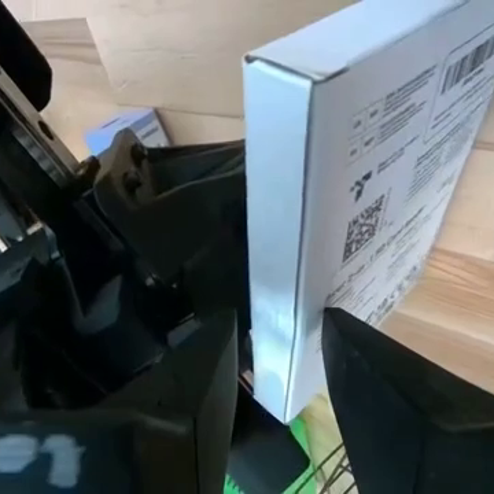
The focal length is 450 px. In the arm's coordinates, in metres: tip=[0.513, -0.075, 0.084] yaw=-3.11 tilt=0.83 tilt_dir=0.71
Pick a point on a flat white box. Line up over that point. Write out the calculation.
Flat white box: at (378, 206)
Going straight down, the gripper lands at: (284, 328)
Offset right in the image: about 0.005 m
Offset up in the image: about 0.025 m
Image right, in the arm's axes = (cos(yaw), sin(yaw)) = (cos(-3.11), sin(-3.11)) = (-1.000, -0.032)
Image up, in the arm's axes = (-sin(yaw), cos(yaw)) = (0.032, -1.000)
Move = offset right * image right + offset up * image up = 0.005 * (-1.000, -0.032) + 0.025 * (0.032, -1.000) = (-0.004, -0.025) m
New position = tip + move = (0.513, -0.075) + (-0.004, -0.025) = (0.509, -0.100) m
Distance to move = sqrt((-0.004)^2 + (-0.025)^2) = 0.025 m
Lined up before the move (within 0.02 m)? 0.025 >= 0.02, so no
